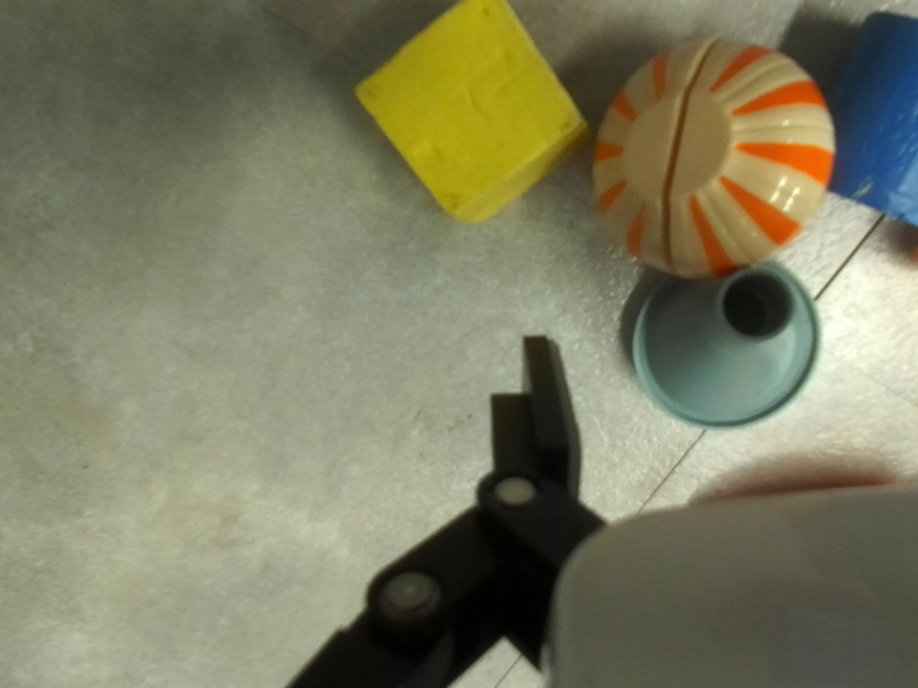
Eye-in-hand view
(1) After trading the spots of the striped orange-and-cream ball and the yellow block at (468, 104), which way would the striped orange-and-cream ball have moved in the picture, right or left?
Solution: Left.
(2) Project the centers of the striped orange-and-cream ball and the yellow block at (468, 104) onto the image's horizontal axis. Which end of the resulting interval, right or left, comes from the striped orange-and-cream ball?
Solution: Right.
